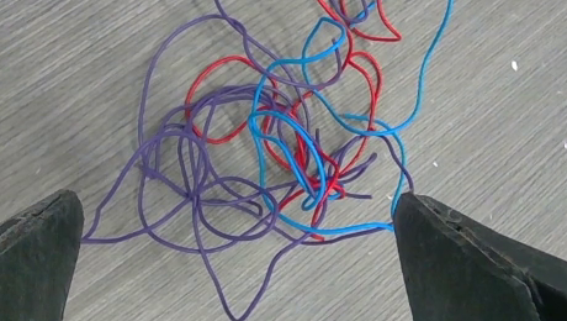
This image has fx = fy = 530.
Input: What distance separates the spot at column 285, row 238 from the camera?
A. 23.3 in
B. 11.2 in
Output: B
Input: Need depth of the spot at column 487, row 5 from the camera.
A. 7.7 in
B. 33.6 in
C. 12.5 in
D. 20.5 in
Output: C
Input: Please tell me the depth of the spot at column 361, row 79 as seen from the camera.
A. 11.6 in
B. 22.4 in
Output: A
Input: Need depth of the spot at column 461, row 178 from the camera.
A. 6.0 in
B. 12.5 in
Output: B
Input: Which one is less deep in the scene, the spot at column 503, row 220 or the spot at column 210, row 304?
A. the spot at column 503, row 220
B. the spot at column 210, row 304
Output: B
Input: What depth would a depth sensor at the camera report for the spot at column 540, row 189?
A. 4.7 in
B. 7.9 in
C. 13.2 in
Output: C
